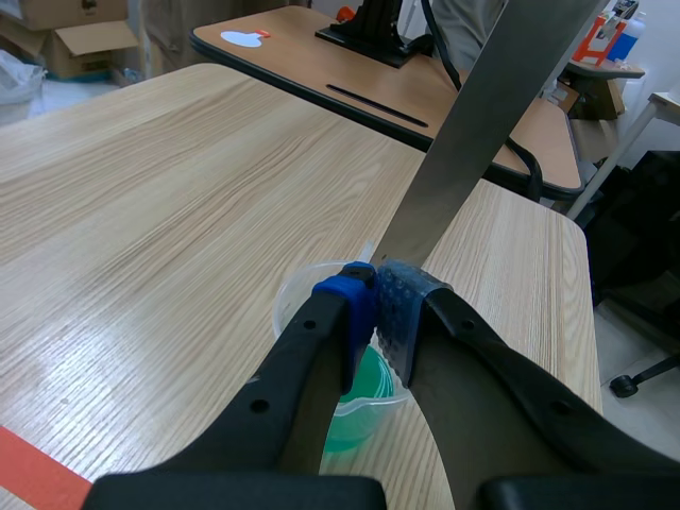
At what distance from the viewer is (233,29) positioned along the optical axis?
758mm

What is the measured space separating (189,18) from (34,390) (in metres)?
1.054

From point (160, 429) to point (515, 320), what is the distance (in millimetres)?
305

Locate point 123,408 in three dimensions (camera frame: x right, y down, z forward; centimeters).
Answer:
(-12.8, 8.5, 24.2)

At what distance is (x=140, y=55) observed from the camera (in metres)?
2.011

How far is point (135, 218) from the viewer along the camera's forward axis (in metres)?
0.354

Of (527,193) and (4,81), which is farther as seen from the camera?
(4,81)

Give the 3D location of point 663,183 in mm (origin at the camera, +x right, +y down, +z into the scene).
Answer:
(1141, -288, 1472)

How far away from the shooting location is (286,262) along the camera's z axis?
362 mm

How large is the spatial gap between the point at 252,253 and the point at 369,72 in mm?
556

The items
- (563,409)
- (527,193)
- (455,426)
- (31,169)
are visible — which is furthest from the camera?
(527,193)

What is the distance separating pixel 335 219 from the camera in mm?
425

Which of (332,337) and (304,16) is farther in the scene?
(304,16)

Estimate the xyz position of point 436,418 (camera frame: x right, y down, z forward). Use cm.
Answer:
(2.2, 3.7, 9.9)

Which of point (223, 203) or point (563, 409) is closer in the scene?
point (563, 409)

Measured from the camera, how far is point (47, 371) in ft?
0.805

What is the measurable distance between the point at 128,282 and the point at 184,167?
6.40 inches

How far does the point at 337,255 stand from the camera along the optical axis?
1.267ft

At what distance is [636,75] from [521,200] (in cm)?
140.9

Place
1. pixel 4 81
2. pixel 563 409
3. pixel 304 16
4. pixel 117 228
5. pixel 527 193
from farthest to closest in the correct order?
pixel 4 81 > pixel 304 16 > pixel 527 193 > pixel 117 228 > pixel 563 409

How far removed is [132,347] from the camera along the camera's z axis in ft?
0.886

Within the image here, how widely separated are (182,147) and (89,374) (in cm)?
27.7

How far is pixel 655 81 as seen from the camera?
1786 mm
